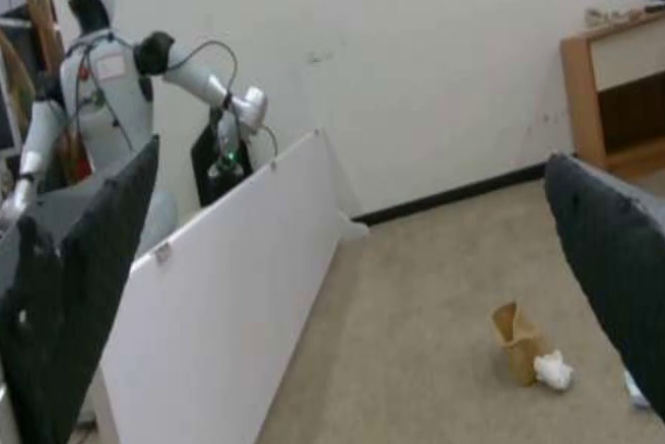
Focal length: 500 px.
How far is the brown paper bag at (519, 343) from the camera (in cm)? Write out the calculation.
Real size ≈ 8.1 cm
Edge pixels: (504, 349), (543, 335)
Size in the image = √((543 - 504)² + (349 - 335)²) = 41 px
Depth = focal length × real size / size in the image = 500 × 8.1 / 41 = 98.8 cm
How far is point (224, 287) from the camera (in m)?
1.057
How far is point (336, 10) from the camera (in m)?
2.244
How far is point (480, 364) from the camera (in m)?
1.114
